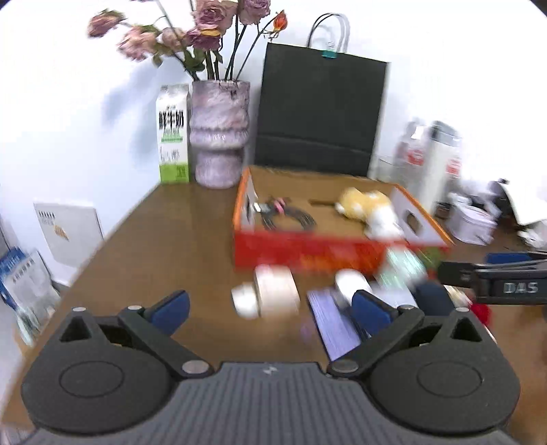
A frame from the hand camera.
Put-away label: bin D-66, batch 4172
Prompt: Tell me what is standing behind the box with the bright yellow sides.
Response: The box's sides are red, not yellow, and a black bag with handles stands behind it.

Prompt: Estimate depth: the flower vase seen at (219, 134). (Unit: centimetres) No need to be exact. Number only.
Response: 48

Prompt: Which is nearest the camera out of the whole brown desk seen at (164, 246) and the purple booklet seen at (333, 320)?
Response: purple booklet

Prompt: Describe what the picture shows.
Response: A black gripper reaches over a dark wooden table holding a pile of small items, an open red-sided box, a vase of flowers, a tall carton and a black bag.

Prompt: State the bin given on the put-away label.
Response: Bin D-66

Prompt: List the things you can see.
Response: A wooden table, a vase of flowers, a black paper bag, a red-sided box, a tall carton, clear containers, a pile of small items and a black gripper.

